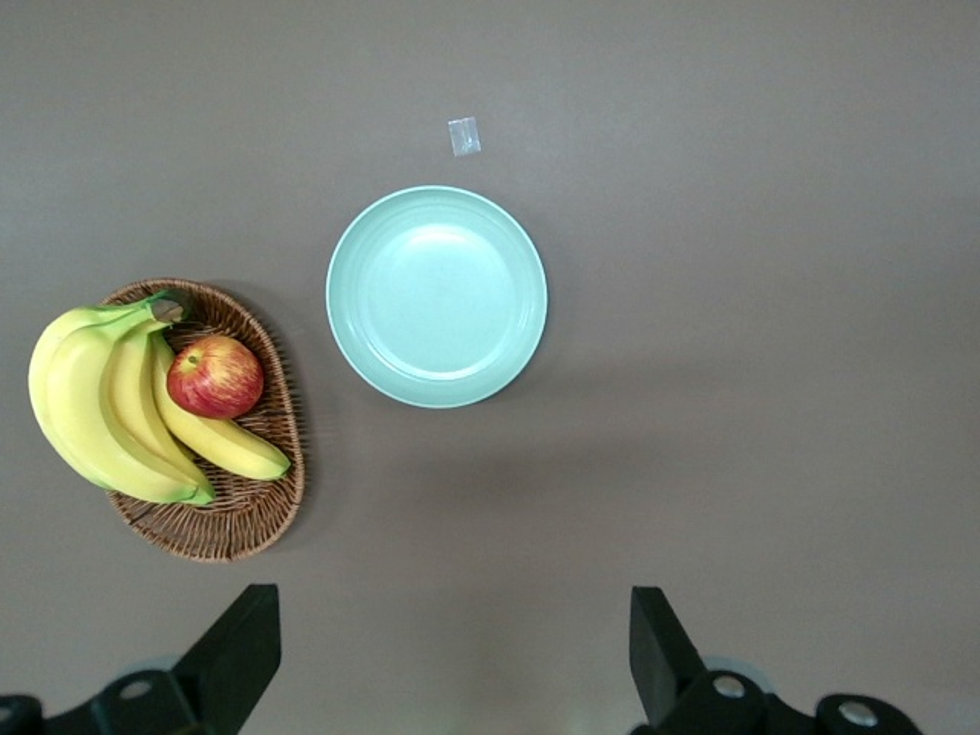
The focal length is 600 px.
- With a close-up lens at one fixed working distance, which of the mint-green plate near (437, 290) or the red-yellow apple would take less scanning to image completely?
- The red-yellow apple.
- If a hook dragged the red-yellow apple horizontally until it reached the nearer side edge of the picture, would it move right or left?
- Left.
- The red-yellow apple would vanish from the frame earliest under a pan in which direction, left or right?
- Right.
